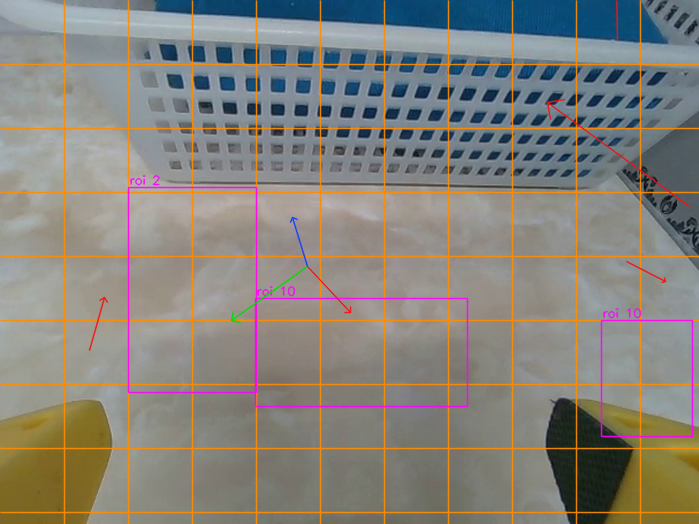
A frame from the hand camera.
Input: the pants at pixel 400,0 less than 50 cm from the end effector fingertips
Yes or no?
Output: yes
